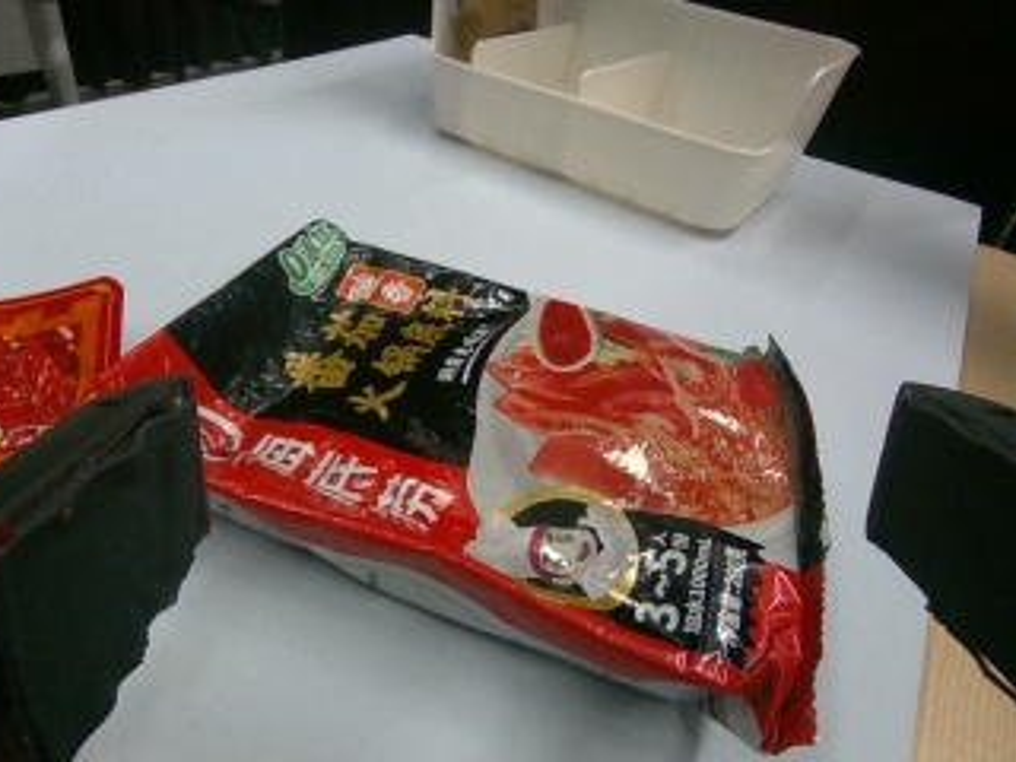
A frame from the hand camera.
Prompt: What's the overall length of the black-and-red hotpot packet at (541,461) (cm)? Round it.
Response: It's about 19 centimeters long.

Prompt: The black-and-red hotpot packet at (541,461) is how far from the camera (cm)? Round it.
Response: Close to 19 centimeters.

